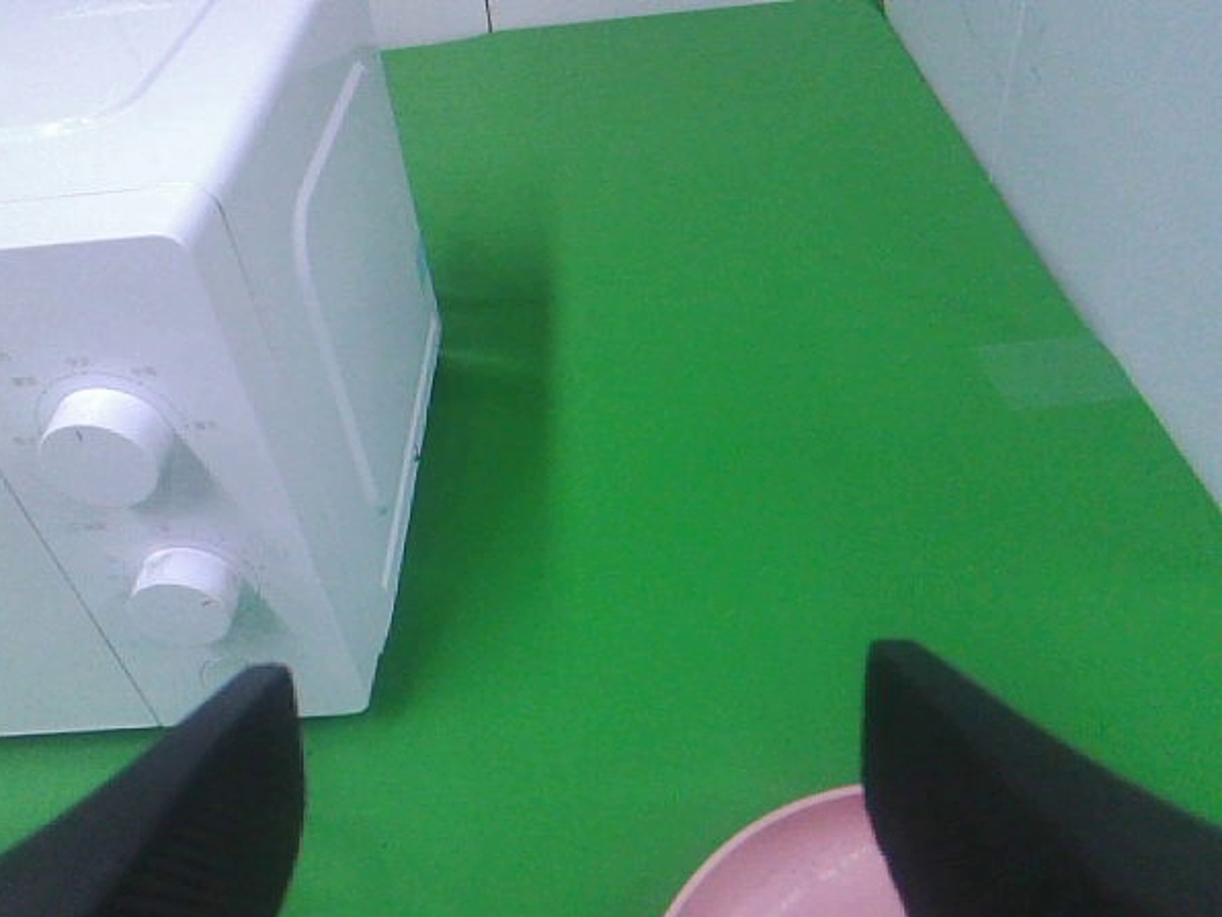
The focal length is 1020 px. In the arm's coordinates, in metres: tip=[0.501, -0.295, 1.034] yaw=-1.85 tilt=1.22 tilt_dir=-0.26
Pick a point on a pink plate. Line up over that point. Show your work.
Pink plate: pixel (796, 903)
Where the gripper would land: below the picture
Gap right in the picture ≈ 0.072 m
Gap up in the picture ≈ 0.086 m
Picture right, in the arm's axes = (cos(yaw), sin(yaw)) = (cos(-1.85), sin(-1.85)) = (-0.276, -0.961)
Picture up, in the arm's axes = (-sin(yaw), cos(yaw)) = (0.961, -0.276)
Move = gap right × picture right + gap up × picture up = 0.072 × (-0.276, -0.961) + 0.086 × (0.961, -0.276) = (0.063, -0.093) m
Goal = tip + move = (0.501, -0.295) + (0.063, -0.093) = (0.564, -0.388) m
Length of the move = √(0.063² + (-0.093)²) = 0.112 m
Lined up before moving (within 0.02 m)? 0.112 ≥ 0.02, so no
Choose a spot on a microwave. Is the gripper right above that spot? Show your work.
Microwave: pixel (177, 312)
Where the gripper would land: below the picture
Gap right in the picture ≈ -0.105 m
Gap up in the picture ≈ 0.169 m
Picture right, in the arm's axes = (cos(yaw), sin(yaw)) = (cos(-1.85), sin(-1.85)) = (-0.276, -0.961)
Picture up, in the arm's axes = (-sin(yaw), cos(yaw)) = (0.961, -0.276)
Move = gap right × picture right + gap up × picture up = -0.105 × (-0.276, -0.961) + 0.169 × (0.961, -0.276) = (0.191, 0.054) m
Goal = tip + move = (0.501, -0.295) + (0.191, 0.054) = (0.692, -0.241) m
Length of the move = √(0.191² + 0.054²) = 0.198 m
Lined up (within 0.02 m)? 0.198 ≥ 0.02, so no
